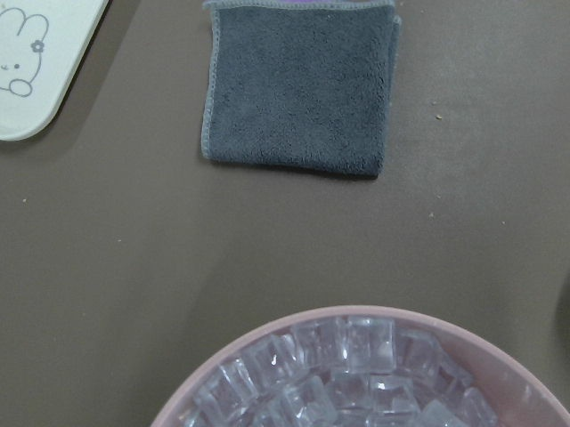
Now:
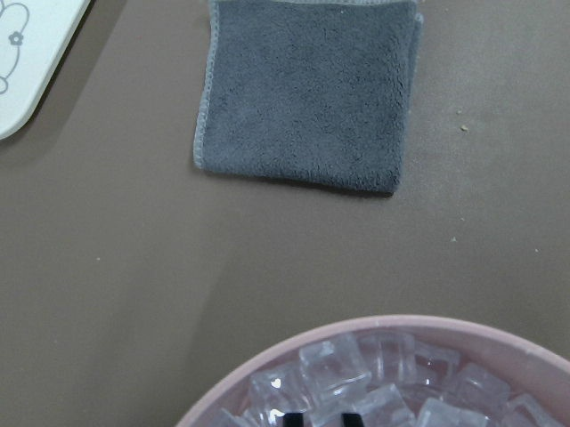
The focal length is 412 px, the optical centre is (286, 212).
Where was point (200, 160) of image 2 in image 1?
[207, 151]
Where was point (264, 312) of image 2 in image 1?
[267, 282]
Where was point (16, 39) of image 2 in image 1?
[38, 47]
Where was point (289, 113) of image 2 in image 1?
[285, 107]
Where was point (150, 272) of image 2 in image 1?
[166, 250]
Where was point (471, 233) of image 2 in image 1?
[446, 209]
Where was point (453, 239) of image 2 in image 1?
[431, 214]
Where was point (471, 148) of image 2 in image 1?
[445, 134]
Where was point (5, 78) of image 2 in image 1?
[29, 82]
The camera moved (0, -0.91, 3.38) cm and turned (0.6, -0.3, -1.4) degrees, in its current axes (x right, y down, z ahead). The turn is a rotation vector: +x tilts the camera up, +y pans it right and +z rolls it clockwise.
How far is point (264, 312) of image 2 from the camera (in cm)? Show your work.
Match in image 1: (267, 282)
Lens distortion: small
Corrected for the turn = (267, 282) rotated by (-0.6, 0.3, 1.4) degrees = (267, 286)
Disparity in y = 286 - 312 = -26 px
Pixels from centre = 286 - 212 = 74 px
Depth = (focal length · move down - pixels from centre · move ahead) / disparity = (412 · (-0.91) - 74 · 3.38) / (-26) = (-374.92 - 250.12) / (-26) = -625.04 / (-26) = 24.0 cm
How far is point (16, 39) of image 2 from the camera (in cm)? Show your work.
Match in image 1: (38, 47)
Lens distortion: small
Corrected for the turn = (38, 47) rotated by (-0.6, 0.3, 1.4) degrees = (46, 47)
Disparity in x = 46 - 16 = 30 px
Pixels from centre = 46 - 286 = -240 px
Depth = (focal length · move right - pixels from centre · move ahead) / disparity = (412 · 0 - (-240) · 3.38) / 30 = (0 - (-811.2)) / 30 = 811.2 / 30 = 27.0 cm
